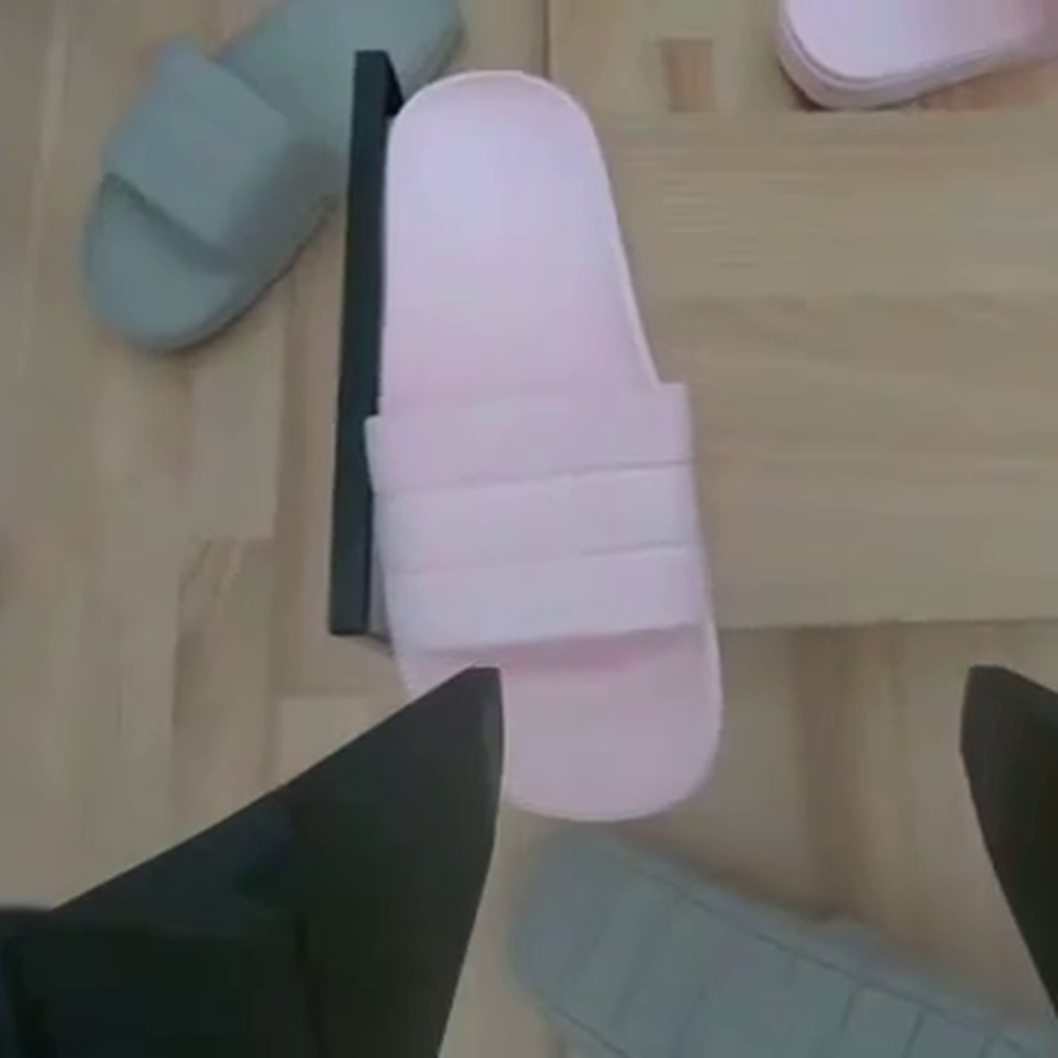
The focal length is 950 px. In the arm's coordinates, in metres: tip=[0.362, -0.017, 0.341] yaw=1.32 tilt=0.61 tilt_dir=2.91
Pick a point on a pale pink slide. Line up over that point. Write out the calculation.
Pale pink slide: at (530, 427)
Spot straight below the gripper: (698, 748)
Gap right in the picture ≈ -0.048 m
Gap up in the picture ≈ 0.087 m
Picture right, in the arm's axes = (cos(yaw), sin(yaw)) = (cos(1.32), sin(1.32)) = (0.248, 0.969)
Picture up, in the arm's axes = (-sin(yaw), cos(yaw)) = (-0.969, 0.248)
Move = gap right × picture right + gap up × picture up = -0.048 × (0.248, 0.969) + 0.087 × (-0.969, 0.248) = (-0.096, -0.025) m
Target = tip + move = (0.362, -0.017) + (-0.096, -0.025) = (0.266, -0.042) m
Length of the move = √((-0.096)² + (-0.025)²) = 0.099 m
Already lined up (within 0.02 m)? 0.099 ≥ 0.02, so no
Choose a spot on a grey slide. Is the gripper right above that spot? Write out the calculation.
Grey slide: at (674, 971)
Spot straight below the gripper: (698, 748)
Gap right in the picture ≈ -0.005 m
Gap up in the picture ≈ -0.084 m
Picture right, in the arm's axes = (cos(yaw), sin(yaw)) = (cos(1.32), sin(1.32)) = (0.248, 0.969)
Picture up, in the arm's axes = (-sin(yaw), cos(yaw)) = (-0.969, 0.248)
Move = gap right × picture right + gap up × picture up = -0.005 × (0.248, 0.969) + (-0.084) × (-0.969, 0.248) = (0.080, -0.026) m
Target = tip + move = (0.362, -0.017) + (0.080, -0.026) = (0.442, -0.043) m
Length of the move = √(0.080² + (-0.026)²) = 0.084 m
Lined up (within 0.02 m)? 0.084 ≥ 0.02, so no
